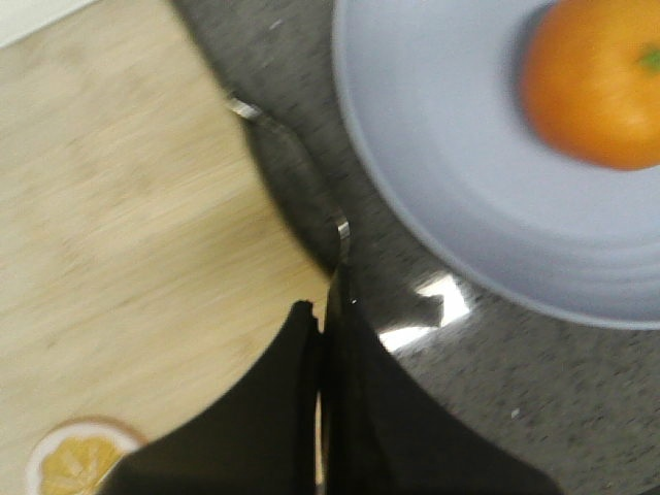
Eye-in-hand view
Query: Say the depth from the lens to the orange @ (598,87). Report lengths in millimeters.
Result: 179 mm, roughly.
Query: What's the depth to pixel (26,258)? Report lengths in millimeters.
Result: 225 mm, roughly.
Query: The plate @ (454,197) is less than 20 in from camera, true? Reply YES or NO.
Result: YES
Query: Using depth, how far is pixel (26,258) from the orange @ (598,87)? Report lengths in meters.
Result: Looks like 0.241 m.
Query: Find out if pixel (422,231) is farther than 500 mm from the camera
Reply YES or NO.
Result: NO
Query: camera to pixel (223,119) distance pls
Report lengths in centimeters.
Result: It's roughly 22.3 cm from the lens.
